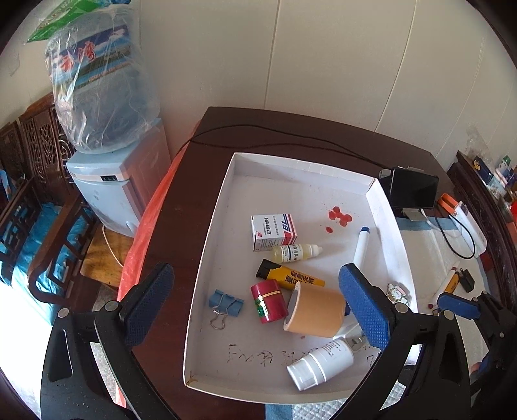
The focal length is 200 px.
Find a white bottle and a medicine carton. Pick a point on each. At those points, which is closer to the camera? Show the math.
White bottle: at (321, 363), depth: about 13.0 cm
Medicine carton: at (274, 232), depth: about 21.8 cm
Depths: 13.0 < 21.8
Answer: white bottle
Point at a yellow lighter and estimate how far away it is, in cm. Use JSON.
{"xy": [289, 275], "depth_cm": 20.7}
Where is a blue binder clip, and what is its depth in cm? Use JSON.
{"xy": [225, 302], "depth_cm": 19.0}
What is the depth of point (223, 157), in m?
0.347
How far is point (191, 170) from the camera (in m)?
0.319
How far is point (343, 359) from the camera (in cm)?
13.0
